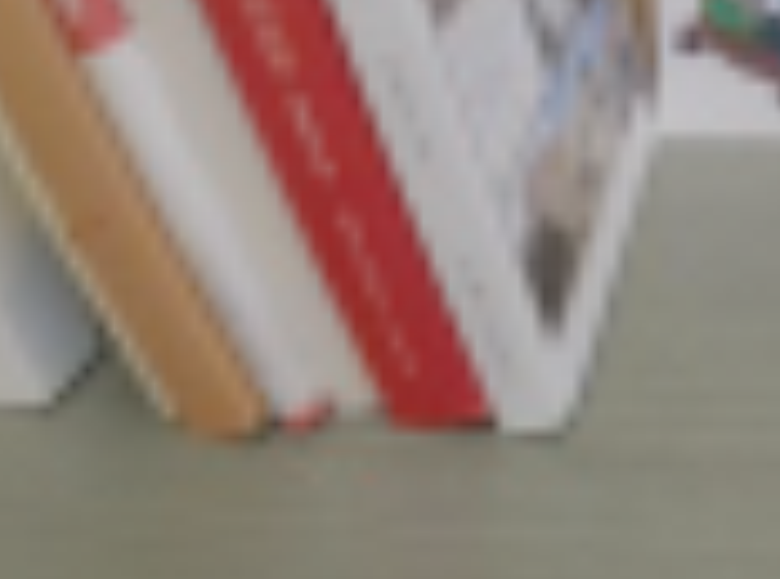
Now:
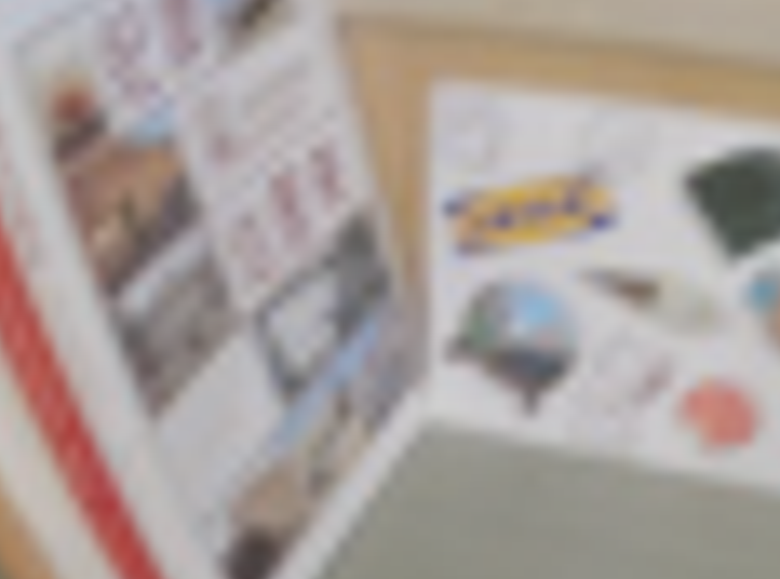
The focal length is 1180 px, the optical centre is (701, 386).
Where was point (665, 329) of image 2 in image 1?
out of view
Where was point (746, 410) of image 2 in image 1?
out of view
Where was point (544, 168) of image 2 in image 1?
out of view
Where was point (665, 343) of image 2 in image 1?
out of view
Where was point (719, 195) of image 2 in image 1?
out of view
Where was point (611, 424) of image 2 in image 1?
out of view
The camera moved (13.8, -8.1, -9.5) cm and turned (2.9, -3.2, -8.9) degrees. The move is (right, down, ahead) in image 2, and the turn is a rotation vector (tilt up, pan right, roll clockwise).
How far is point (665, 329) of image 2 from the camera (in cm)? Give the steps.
In image 1: out of view, so can't triangulate
Depth by eye ~ 46.6 cm
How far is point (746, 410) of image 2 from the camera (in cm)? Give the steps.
In image 1: out of view, so can't triangulate
Depth by eye ~ 47.4 cm
